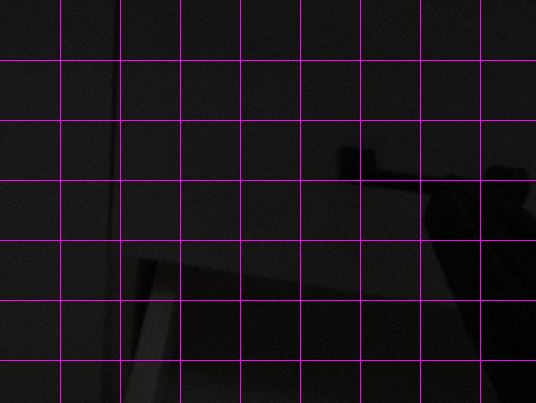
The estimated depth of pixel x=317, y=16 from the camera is 44.3 cm.
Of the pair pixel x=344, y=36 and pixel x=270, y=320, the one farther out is pixel x=270, y=320.
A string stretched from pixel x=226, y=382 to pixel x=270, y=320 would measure 8.3 cm.
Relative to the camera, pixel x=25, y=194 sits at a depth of 51.5 cm.
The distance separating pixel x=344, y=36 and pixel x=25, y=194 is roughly 22.0 cm.
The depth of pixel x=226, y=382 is 68.6 cm.
